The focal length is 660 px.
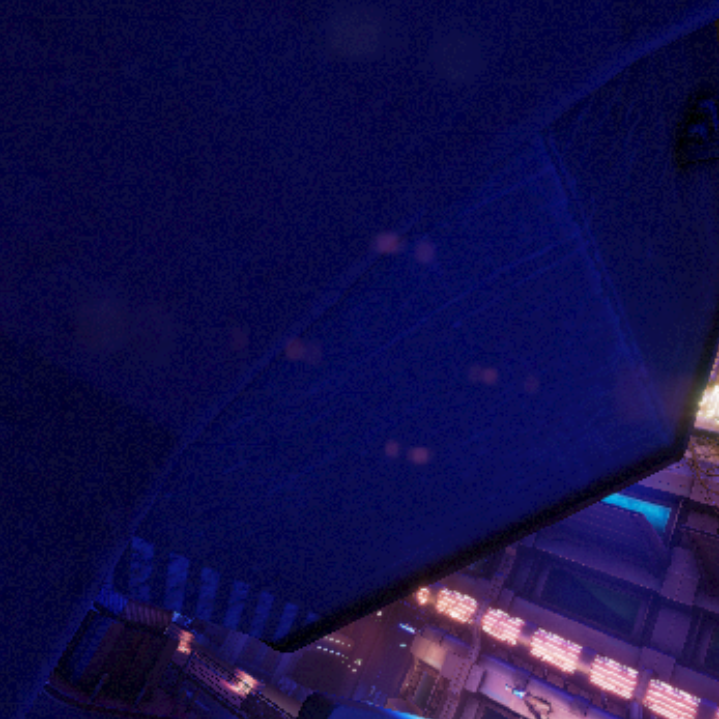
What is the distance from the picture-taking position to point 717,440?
1944 cm

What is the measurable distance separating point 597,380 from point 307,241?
145 inches

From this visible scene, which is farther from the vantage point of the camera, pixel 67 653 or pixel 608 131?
pixel 67 653

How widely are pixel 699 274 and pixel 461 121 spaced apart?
479 cm

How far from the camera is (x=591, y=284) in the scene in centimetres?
445

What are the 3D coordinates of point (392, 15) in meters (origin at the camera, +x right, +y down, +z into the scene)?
(0.11, -1.03, 1.99)

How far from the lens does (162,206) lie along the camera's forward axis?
2.01 metres

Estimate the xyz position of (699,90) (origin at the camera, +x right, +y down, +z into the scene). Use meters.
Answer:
(2.81, -2.22, 5.29)

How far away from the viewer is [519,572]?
21.5m

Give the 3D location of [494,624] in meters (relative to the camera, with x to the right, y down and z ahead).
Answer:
(4.14, 8.06, 19.83)

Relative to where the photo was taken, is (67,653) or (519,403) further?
(67,653)

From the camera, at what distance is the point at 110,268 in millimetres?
2035

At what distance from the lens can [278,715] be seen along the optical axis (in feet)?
116

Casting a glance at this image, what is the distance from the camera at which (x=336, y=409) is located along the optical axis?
483 centimetres

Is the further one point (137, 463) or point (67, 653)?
point (67, 653)

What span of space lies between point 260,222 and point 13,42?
80cm

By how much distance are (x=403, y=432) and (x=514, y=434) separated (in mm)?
1050

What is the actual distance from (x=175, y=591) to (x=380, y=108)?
209 inches

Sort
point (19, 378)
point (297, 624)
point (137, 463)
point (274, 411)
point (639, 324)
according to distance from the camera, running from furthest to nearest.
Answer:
point (297, 624), point (639, 324), point (274, 411), point (137, 463), point (19, 378)

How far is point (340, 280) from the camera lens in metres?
2.45

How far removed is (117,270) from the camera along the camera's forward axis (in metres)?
2.05

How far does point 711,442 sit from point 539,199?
18.6 m

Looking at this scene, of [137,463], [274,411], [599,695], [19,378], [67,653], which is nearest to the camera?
[19,378]
